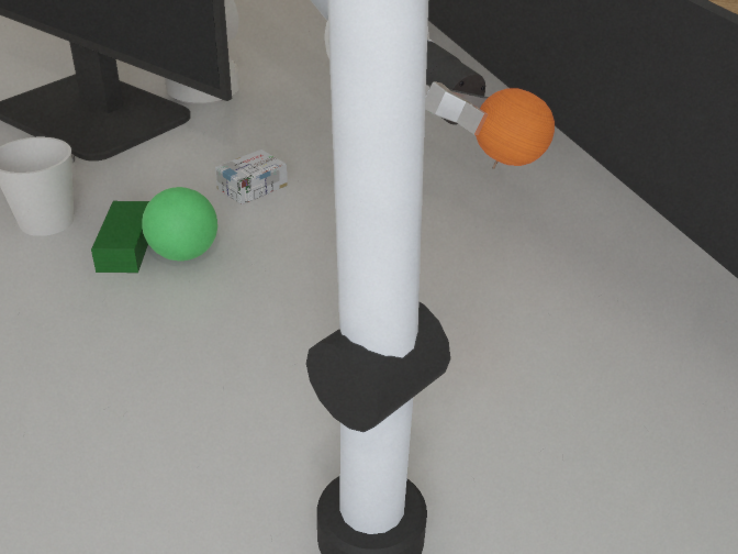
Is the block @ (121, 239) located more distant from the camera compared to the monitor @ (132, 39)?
no
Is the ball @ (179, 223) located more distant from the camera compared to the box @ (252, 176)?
no
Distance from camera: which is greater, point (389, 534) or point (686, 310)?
point (686, 310)
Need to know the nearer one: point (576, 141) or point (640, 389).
point (640, 389)
